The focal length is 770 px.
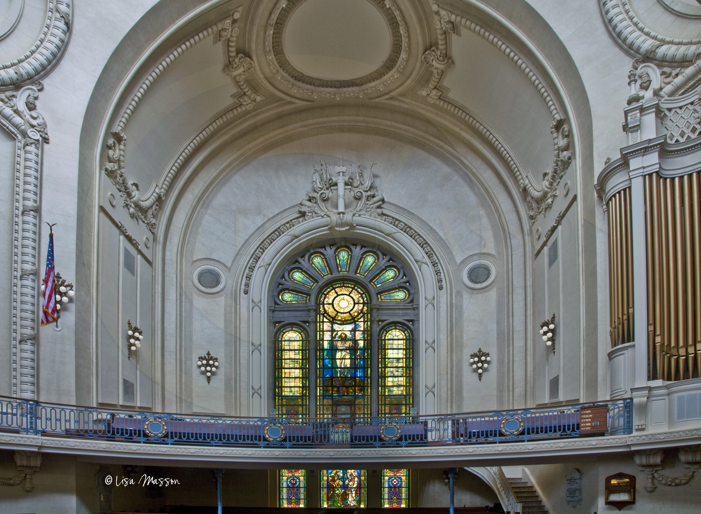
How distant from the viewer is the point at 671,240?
1442 centimetres

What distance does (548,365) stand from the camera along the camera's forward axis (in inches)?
761

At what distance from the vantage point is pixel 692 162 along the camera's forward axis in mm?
14750

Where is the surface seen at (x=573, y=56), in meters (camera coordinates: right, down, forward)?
(4.97, -4.45, 17.22)

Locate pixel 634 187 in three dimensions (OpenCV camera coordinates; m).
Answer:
(5.55, -1.36, 15.12)

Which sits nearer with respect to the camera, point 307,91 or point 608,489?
point 608,489

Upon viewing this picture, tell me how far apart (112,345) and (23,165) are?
4.61m

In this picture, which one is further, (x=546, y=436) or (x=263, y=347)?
(x=263, y=347)

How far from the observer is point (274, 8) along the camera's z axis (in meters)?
20.4

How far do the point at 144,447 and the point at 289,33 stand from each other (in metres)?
11.6

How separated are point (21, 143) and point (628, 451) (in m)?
13.6

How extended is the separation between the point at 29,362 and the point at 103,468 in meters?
3.12

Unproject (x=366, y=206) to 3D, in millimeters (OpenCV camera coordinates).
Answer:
(510, -1556, 23984)

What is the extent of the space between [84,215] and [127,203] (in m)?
2.81

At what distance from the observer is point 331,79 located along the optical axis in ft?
75.4

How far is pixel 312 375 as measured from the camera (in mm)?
23375

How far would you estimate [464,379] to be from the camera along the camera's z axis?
2202cm

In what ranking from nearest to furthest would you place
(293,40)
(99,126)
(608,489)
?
(608,489), (99,126), (293,40)

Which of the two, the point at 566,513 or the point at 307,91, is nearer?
the point at 566,513

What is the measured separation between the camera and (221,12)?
19719 mm

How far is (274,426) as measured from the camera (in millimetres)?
17922

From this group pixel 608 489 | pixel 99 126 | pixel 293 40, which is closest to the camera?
pixel 608 489

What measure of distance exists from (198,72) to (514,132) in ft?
28.5
